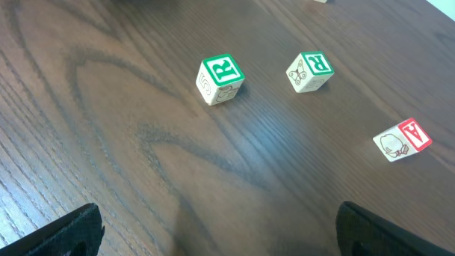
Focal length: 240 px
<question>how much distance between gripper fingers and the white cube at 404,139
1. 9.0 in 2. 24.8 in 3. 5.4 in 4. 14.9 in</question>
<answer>1. 9.0 in</answer>
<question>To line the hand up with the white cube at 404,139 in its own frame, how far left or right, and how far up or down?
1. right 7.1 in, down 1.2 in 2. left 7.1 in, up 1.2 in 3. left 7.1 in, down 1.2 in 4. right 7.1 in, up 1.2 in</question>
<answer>1. right 7.1 in, down 1.2 in</answer>
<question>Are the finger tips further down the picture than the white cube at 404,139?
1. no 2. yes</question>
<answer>2. yes</answer>
